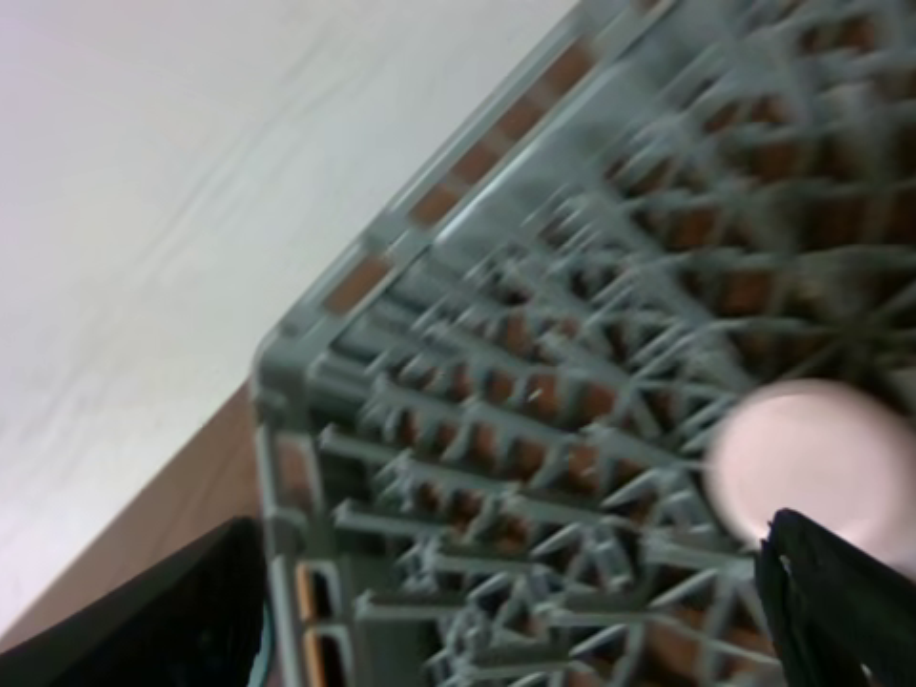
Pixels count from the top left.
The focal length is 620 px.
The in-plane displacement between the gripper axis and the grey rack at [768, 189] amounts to 14.3 cm to the right and 0.6 cm up.
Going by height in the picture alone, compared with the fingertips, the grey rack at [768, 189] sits higher.
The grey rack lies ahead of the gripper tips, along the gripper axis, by 26.9 cm.
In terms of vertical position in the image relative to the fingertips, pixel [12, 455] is further up.
